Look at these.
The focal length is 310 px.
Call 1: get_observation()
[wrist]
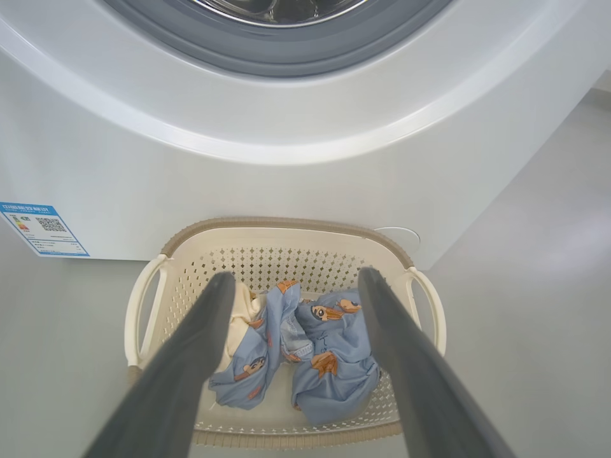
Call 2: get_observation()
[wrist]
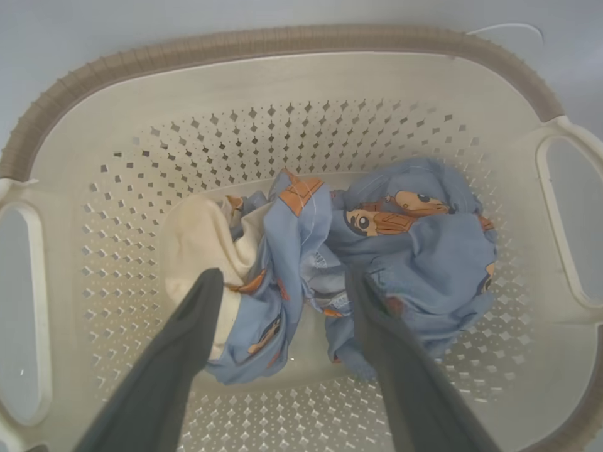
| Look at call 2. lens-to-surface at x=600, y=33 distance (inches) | 8.1 |
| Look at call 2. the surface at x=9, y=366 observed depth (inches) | 10.1 |
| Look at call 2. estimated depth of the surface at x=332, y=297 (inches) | 8.6 |
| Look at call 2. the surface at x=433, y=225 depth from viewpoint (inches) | 8.0 |
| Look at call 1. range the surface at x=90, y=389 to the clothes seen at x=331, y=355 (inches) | 11.5 |
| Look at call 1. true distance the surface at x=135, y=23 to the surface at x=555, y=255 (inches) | 30.9 |
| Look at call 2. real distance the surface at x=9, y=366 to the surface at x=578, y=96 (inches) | 24.8 |
